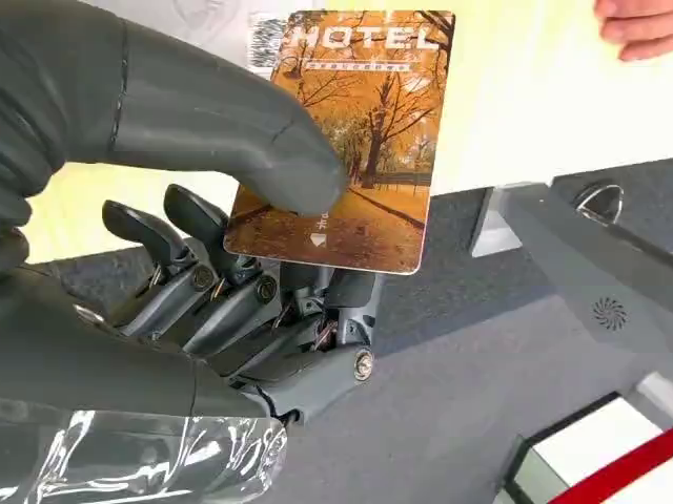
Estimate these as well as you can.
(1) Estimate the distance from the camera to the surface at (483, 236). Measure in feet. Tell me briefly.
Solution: 5.3 feet.
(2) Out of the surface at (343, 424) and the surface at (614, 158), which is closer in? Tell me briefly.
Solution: The surface at (614, 158), by the look of it.
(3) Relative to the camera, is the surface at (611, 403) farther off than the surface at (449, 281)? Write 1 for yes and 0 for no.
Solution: 1
